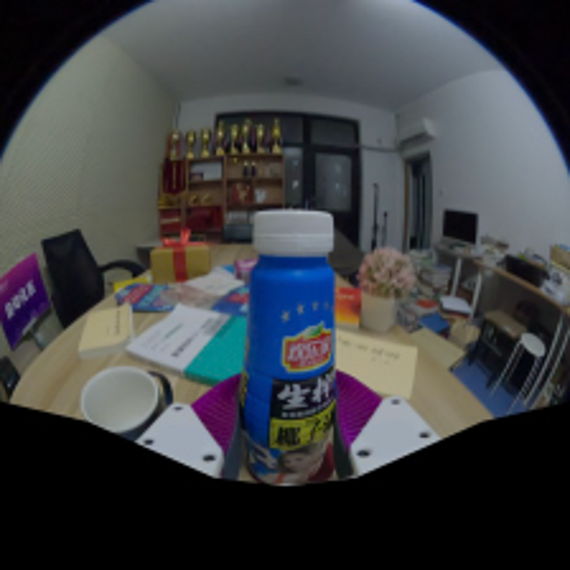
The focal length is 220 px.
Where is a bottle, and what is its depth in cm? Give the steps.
Location: (288, 388)
Opposite edges: (245, 346), (332, 346)
Apparent size = 332 - 245 = 87 px
Physical size ~ 3.9 cm
Distance from the camera = focal length * physical size / apparent size = 220 * 3.9 / 87 = 9.9 cm
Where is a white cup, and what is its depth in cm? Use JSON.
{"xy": [120, 400], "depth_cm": 13.5}
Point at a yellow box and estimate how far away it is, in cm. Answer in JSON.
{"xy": [169, 263], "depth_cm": 66.3}
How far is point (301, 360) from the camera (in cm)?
9.1
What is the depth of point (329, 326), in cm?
9.7
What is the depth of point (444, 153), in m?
1.933
